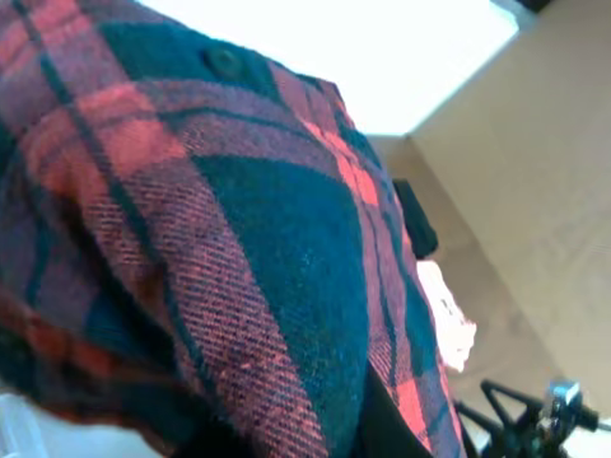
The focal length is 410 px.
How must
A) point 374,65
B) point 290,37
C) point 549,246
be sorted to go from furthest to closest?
1. point 549,246
2. point 374,65
3. point 290,37

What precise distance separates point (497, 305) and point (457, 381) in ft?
0.959

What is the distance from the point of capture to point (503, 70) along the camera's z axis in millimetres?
1001

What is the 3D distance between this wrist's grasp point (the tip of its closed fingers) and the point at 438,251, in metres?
0.891

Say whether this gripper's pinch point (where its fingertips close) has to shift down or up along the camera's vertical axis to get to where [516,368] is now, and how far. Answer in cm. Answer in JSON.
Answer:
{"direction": "down", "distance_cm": 25.5}

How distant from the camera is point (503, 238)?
1.031 m

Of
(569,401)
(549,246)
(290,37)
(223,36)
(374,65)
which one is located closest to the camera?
(569,401)

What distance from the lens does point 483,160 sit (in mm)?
1051

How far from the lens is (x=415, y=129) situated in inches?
46.02

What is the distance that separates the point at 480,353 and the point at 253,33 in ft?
2.351

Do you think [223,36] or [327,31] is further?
[327,31]

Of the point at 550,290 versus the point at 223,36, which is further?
the point at 550,290

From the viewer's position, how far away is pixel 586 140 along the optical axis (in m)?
0.896

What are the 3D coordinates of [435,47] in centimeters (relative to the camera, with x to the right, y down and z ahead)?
(27.9, -39.0, 89.7)

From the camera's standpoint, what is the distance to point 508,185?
1012 mm

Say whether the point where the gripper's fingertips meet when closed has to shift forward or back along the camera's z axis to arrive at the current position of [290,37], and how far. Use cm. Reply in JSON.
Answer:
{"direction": "forward", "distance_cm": 56.3}

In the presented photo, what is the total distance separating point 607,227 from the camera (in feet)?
2.900

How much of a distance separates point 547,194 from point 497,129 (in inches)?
7.70

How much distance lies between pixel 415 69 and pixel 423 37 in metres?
0.093

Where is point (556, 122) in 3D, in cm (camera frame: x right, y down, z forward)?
(55.6, -23.6, 93.3)

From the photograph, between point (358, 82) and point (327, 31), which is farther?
point (358, 82)

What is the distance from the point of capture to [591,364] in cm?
92.8

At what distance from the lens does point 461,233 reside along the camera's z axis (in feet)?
3.427

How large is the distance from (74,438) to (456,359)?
23.22 inches

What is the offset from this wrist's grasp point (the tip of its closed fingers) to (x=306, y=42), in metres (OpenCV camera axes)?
(0.005, -0.345, 0.593)

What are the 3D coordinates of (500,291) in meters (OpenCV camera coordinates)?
(0.464, 0.150, 1.001)

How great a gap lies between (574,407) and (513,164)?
2.181 ft
